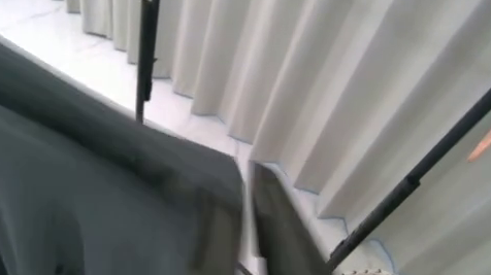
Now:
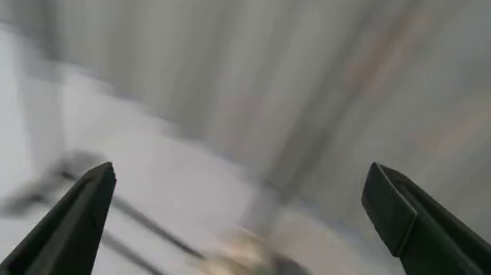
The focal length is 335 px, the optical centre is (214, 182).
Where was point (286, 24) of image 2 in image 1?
[378, 61]
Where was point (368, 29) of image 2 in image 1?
[472, 72]
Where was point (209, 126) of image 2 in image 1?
[283, 153]
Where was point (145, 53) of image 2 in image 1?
[230, 77]
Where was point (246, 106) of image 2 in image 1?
[324, 138]
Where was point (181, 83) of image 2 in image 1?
[260, 109]
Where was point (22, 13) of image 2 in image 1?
[124, 34]
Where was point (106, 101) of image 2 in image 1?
[187, 119]
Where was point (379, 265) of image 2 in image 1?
out of view
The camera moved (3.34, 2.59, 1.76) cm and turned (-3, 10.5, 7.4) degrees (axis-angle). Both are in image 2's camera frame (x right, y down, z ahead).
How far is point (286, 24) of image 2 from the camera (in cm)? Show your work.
In image 1: (378, 61)
Lens distortion: small
Corrected for the turn = (378, 61) rotated by (3, -10.5, -7.4) degrees = (293, 34)
Parallax in y = 34 - 24 = 10 px
Pixels from centre = 34 - 182 = -148 px
Depth = (focal length * move down - pixels from centre * move ahead) / parallax = (335 * 2.59 - (-148) * 1.76) / 10 = (867.65 - (-260.48)) / 10 = 1128.13 / 10 = 112.8 cm
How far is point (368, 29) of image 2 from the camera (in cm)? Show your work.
In image 1: (472, 72)
Lens distortion: too large to triangulate
Depth ~ 101.3 cm
